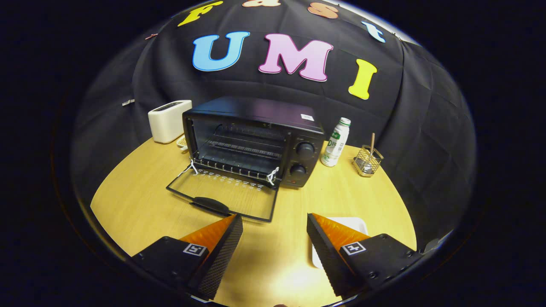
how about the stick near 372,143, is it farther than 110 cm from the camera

No.

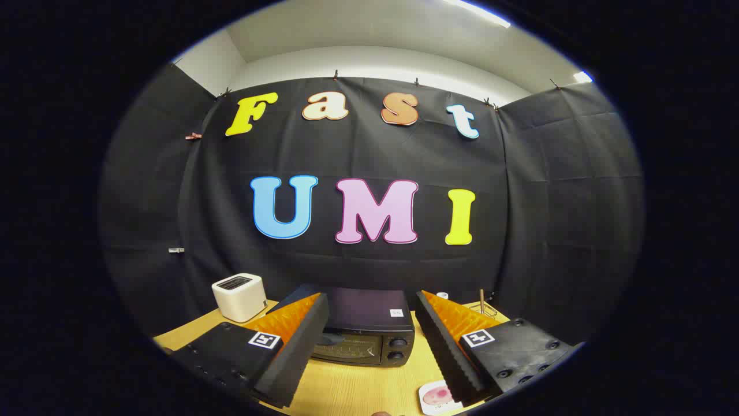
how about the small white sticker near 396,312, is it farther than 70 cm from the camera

No.

